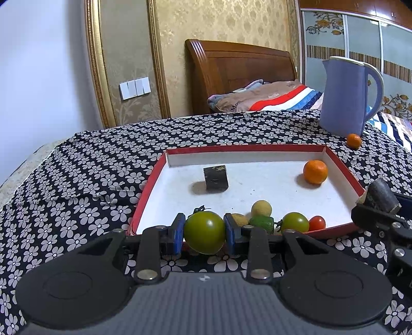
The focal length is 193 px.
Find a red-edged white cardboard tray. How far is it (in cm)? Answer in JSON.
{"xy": [257, 148], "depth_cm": 34.2}
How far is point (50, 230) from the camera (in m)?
0.241
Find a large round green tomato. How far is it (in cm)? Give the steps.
Position in the image: (204, 232)
Edges: (191, 249), (218, 214)
Span in the image = sqrt((218 - 191)^2 + (249 - 214)^2) = 44 px
Actual span: about 3.2 cm
Distance from the camera = focal length * actual span / span in the image = 193 * 3.2 / 44 = 14.0 cm
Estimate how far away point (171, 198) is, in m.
0.292
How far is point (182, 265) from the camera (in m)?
0.200
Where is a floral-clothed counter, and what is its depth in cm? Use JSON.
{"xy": [77, 180], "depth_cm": 36.1}
